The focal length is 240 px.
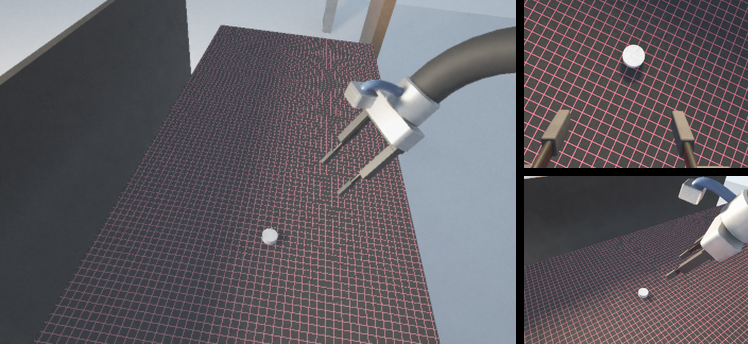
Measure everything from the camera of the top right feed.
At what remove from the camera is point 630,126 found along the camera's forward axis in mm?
340

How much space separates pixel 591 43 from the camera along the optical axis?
0.352 metres

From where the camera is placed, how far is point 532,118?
1.080 ft

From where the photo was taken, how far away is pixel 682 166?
339mm

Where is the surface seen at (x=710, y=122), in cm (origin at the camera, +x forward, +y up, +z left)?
(35.1, -5.7, -11.0)

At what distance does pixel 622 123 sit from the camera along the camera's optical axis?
0.339 meters

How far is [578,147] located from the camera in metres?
0.329

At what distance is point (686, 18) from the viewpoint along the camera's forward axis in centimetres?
37.1

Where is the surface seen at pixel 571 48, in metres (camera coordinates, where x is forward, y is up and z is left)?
(0.348, 0.053, 0.096)

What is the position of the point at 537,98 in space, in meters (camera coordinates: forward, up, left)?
(0.333, -0.021, 0.139)

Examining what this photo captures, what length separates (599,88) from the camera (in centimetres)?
34.3

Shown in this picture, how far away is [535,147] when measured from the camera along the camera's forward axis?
324 mm
